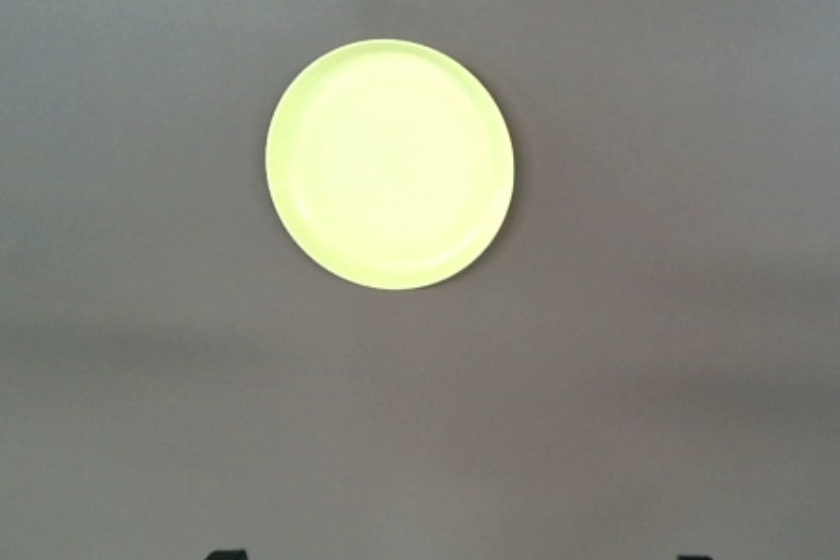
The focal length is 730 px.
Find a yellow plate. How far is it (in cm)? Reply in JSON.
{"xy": [391, 150], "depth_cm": 54.6}
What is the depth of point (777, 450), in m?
0.625
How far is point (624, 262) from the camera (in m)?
0.575
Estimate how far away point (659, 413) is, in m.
0.614
